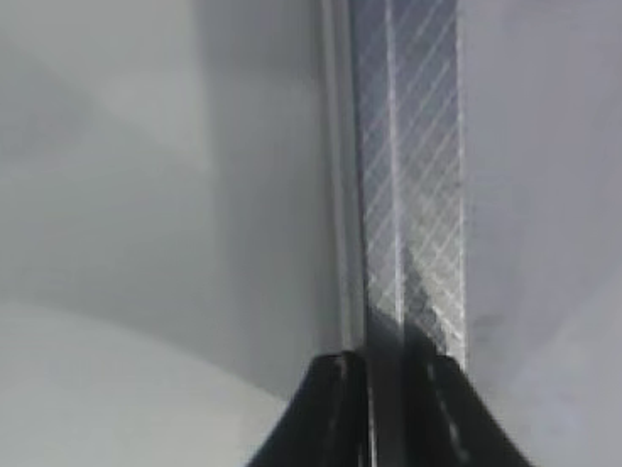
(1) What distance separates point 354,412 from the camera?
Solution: 0.104 m
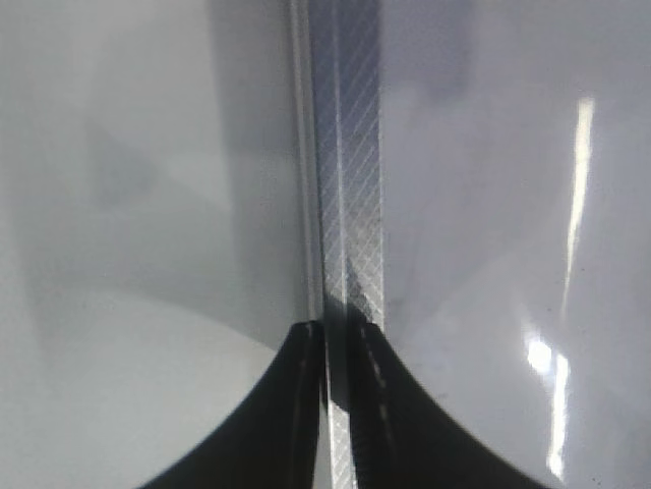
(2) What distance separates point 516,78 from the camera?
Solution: 0.125 m
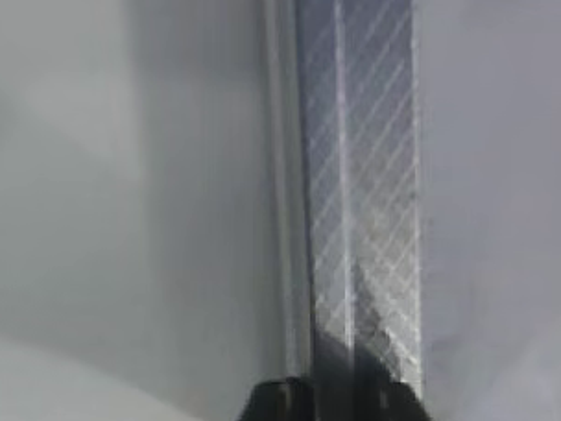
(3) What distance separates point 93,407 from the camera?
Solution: 0.125 m
